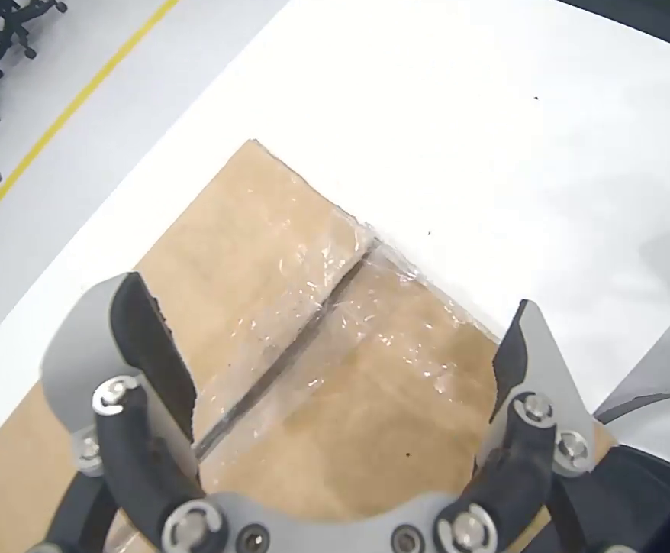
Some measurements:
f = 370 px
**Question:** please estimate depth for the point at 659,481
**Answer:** The point at 659,481 sits about 48 cm away.

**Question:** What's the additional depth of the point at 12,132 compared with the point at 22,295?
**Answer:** Around 55 cm deeper.

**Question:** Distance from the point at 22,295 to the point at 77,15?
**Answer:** It comes to 204 cm.

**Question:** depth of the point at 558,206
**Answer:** The depth is 32 cm.

